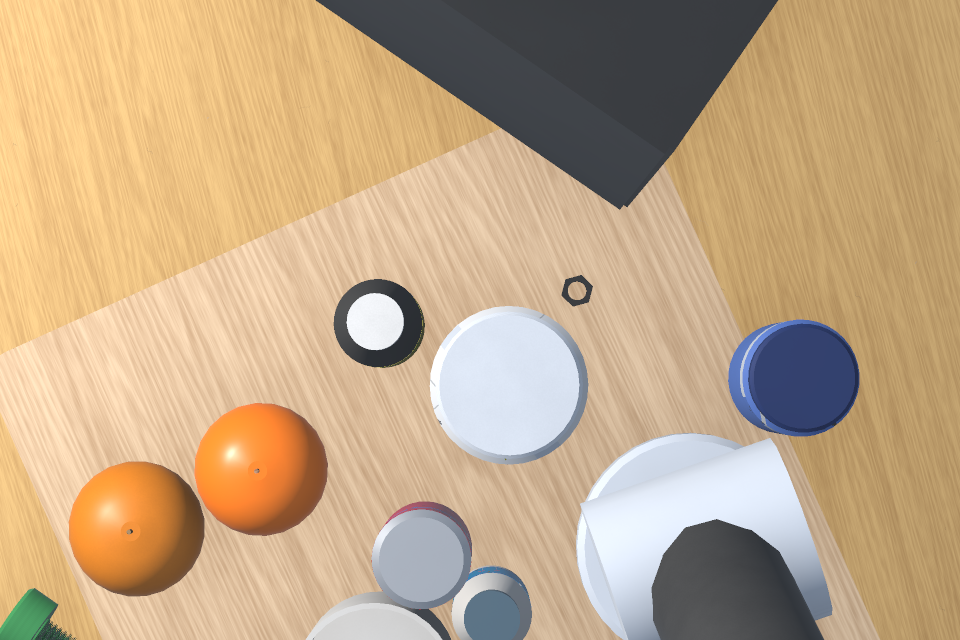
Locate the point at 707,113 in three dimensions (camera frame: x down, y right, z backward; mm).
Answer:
(-118, 130, -2013)

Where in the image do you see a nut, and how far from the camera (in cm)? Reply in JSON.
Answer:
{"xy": [582, 281], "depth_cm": 200.1}

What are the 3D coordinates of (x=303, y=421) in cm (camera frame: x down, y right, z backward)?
(5.6, -9.8, -196.5)

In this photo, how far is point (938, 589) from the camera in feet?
6.587

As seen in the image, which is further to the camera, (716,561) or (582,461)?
(582,461)

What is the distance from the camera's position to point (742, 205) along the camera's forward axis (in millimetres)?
2012

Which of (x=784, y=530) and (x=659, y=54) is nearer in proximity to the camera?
(x=659, y=54)

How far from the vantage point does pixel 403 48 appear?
192.2 cm

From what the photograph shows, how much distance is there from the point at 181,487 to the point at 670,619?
0.331m

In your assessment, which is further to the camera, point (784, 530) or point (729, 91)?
point (729, 91)

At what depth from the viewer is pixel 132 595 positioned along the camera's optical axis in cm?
196.5

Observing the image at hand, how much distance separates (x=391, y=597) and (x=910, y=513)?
32.3 cm

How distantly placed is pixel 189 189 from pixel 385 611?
0.868 feet

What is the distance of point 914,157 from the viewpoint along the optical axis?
2.012 meters

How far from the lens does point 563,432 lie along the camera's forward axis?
1.908 m

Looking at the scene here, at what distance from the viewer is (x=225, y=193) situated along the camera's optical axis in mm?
2012

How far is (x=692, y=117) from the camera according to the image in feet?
4.974

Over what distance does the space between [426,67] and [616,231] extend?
0.154 m
